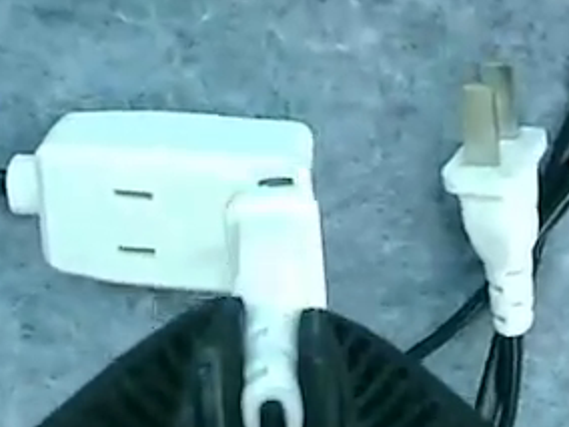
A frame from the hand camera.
Where along the depth axis is the white plug at [269, 259], counting from the camera, in m?
=> 0.139
Which one's nearer, the loose plug at [495, 179] or the spot at [191, 353]?
=> spot at [191, 353]
The socket at [157, 207] — depth, in m?
=> 0.165
Where along the depth axis is the spot at [153, 181], counting from the camera, in m?
=> 0.163
